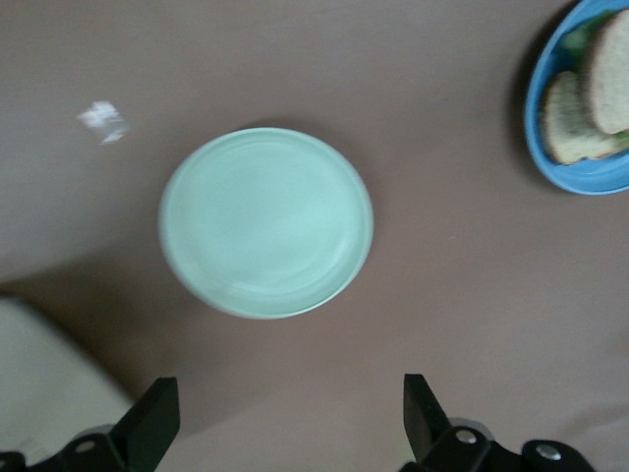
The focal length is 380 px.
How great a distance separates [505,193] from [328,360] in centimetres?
28.4

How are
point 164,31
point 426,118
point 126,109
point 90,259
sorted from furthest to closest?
point 90,259
point 426,118
point 126,109
point 164,31

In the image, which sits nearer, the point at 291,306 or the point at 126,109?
the point at 126,109

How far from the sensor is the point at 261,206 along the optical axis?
377mm

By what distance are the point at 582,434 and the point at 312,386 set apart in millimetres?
449

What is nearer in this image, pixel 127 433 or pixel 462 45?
pixel 127 433

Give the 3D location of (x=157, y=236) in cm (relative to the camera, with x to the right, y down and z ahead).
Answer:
(-16.3, -0.4, 38.6)

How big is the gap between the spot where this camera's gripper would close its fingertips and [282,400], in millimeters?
367

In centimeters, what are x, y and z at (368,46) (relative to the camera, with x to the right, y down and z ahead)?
(4.4, -16.9, 33.2)

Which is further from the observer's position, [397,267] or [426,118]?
[397,267]

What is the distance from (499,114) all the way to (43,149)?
16.83 inches

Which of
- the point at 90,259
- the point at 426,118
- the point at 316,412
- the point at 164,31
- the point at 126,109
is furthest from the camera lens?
the point at 316,412

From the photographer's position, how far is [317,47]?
328mm

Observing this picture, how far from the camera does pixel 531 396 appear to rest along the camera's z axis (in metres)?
0.545

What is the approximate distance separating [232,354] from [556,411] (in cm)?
48.7

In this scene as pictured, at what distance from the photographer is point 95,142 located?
342mm

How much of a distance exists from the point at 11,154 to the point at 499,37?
452 mm

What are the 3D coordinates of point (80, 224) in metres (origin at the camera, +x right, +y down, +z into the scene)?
(-0.234, -0.015, 0.372)

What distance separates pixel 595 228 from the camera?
43.5cm

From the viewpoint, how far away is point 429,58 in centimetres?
34.1

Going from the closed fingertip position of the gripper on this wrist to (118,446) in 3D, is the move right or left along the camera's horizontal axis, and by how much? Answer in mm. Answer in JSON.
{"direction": "left", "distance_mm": 48}

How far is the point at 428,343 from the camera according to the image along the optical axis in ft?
1.582

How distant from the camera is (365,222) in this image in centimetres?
37.9

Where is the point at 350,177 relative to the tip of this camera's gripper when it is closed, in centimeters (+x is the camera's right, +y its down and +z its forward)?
(4.1, -12.2, 19.7)

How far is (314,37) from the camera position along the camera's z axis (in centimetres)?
32.5

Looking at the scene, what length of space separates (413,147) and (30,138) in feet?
1.149

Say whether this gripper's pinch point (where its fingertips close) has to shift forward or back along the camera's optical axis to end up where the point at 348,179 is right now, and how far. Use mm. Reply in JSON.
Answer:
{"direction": "forward", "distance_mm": 199}
